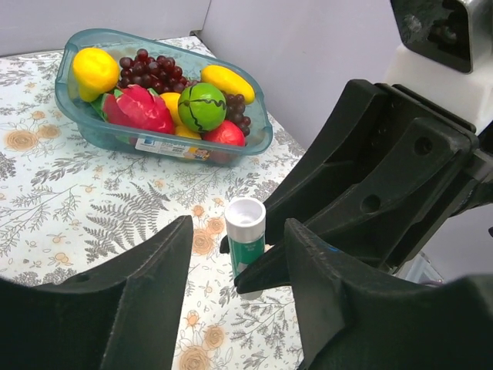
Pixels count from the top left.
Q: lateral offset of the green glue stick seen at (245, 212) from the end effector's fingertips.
right: 0.4cm
